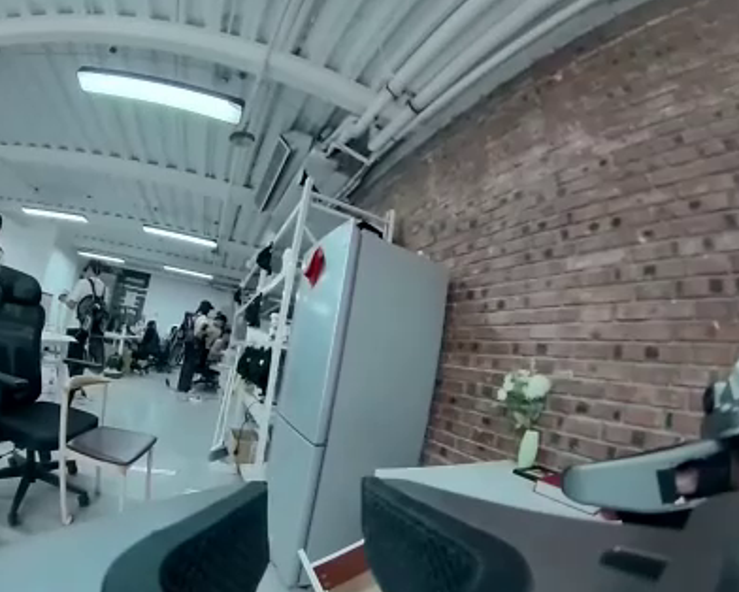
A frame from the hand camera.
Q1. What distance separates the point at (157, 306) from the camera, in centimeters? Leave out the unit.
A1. 343.2

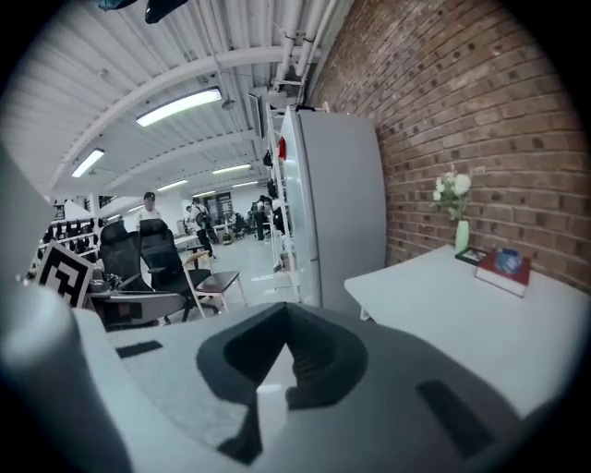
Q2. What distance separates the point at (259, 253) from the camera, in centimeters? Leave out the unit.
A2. 317.4

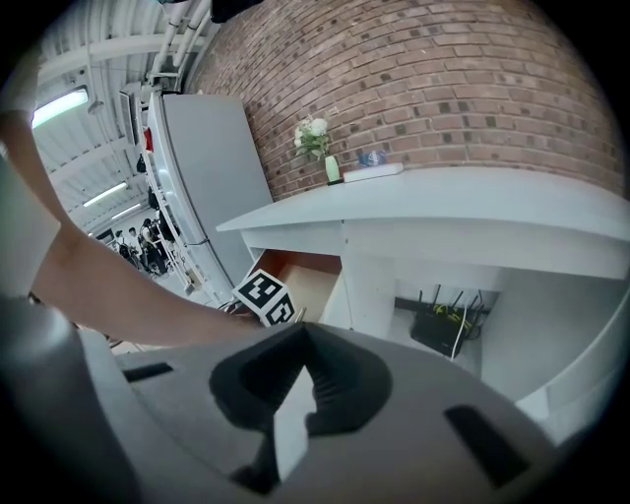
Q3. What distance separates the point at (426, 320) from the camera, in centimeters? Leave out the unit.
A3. 63.0

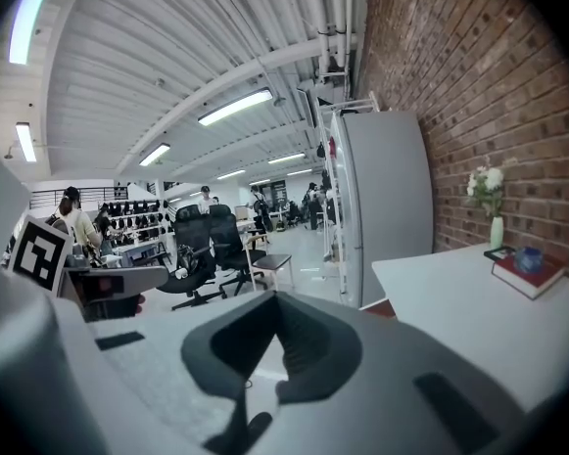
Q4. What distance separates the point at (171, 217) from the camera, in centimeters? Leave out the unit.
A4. 403.3

